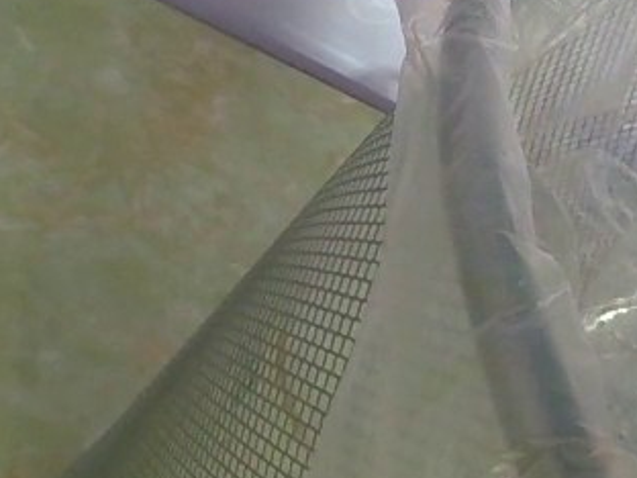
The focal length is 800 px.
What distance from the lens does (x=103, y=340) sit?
0.38 meters

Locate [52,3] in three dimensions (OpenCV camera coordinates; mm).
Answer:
(-154, -136, 473)

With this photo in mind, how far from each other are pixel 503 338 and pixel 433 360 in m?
0.01

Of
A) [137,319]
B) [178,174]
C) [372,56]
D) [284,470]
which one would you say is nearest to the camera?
[284,470]

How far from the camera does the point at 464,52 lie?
0.13 meters

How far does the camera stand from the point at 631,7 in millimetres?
202

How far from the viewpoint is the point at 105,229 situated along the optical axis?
414 mm

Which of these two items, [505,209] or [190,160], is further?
[190,160]

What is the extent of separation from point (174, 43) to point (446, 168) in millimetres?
431

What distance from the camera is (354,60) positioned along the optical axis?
61.4 centimetres

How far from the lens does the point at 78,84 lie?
0.45 metres

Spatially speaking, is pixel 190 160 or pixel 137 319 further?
pixel 190 160

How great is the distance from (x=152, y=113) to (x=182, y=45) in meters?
0.07

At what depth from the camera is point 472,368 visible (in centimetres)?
10.5

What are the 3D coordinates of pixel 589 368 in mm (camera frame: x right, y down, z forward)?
(33, 16, 97)

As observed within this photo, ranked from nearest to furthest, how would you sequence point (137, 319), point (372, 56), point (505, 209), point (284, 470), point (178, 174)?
point (505, 209)
point (284, 470)
point (137, 319)
point (178, 174)
point (372, 56)

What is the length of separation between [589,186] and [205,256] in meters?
0.26

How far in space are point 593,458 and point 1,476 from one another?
289mm

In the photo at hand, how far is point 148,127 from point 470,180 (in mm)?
376

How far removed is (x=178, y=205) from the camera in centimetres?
45.2

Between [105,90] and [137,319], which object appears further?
[105,90]

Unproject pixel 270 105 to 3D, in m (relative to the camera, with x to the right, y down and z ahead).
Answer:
(-0.032, -0.090, 0.546)

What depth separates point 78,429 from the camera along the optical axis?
35.0 cm
